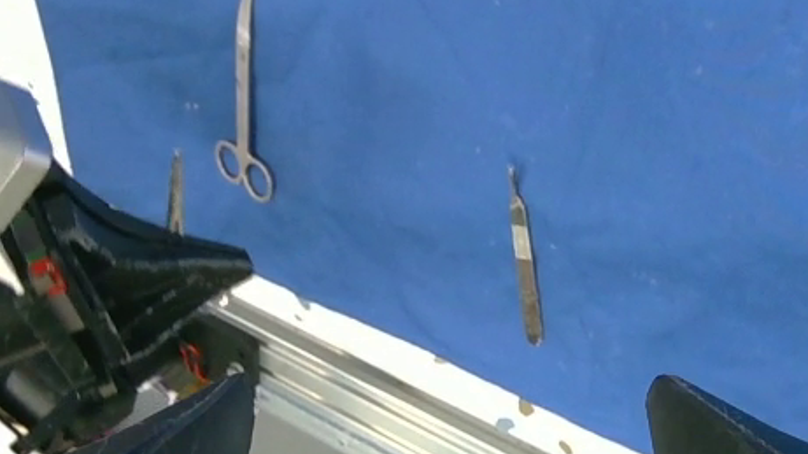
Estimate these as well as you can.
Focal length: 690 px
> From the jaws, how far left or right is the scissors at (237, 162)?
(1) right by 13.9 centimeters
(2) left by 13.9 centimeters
2
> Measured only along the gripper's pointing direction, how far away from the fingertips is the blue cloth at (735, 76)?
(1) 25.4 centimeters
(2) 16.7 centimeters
2
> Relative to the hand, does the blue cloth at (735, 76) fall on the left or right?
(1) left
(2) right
2
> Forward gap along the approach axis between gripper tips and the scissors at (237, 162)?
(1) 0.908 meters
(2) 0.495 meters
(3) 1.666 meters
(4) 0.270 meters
4
